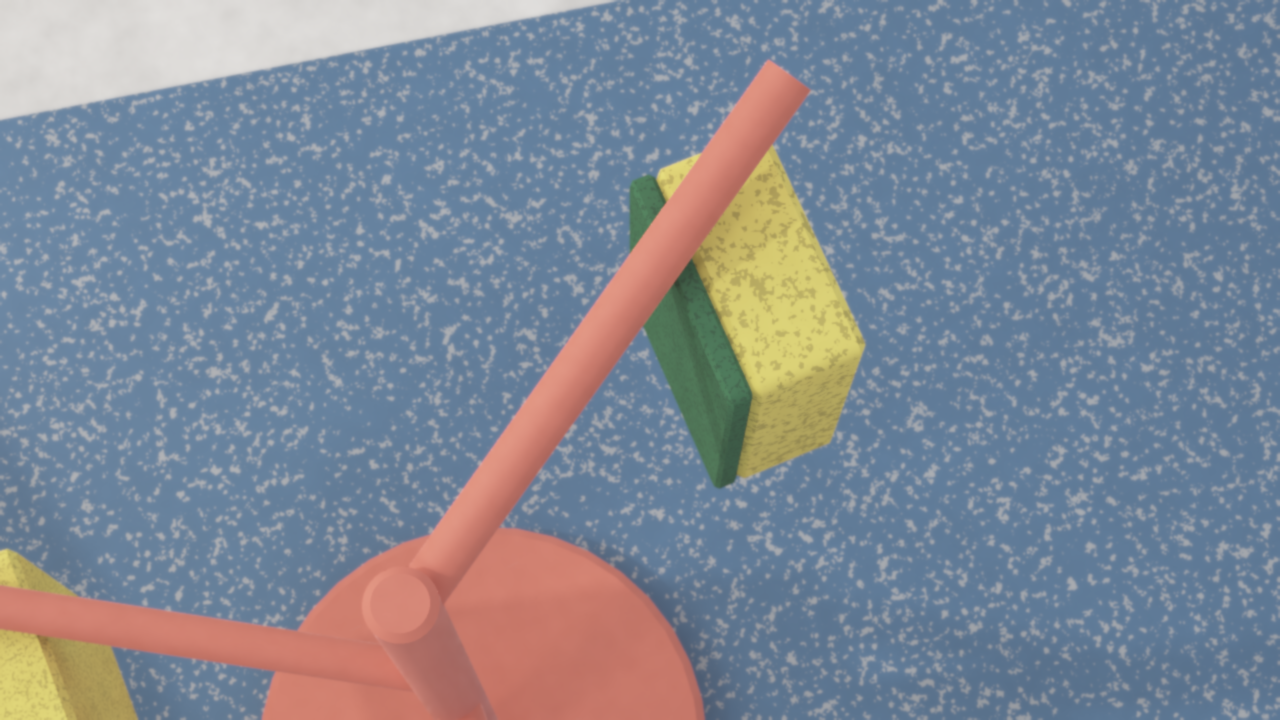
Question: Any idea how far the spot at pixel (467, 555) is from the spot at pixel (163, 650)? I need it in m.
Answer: Just about 0.132m.

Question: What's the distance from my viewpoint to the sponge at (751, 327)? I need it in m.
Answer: That's 0.516m.

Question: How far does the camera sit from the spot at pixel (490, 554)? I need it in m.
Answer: About 0.819m from the camera.

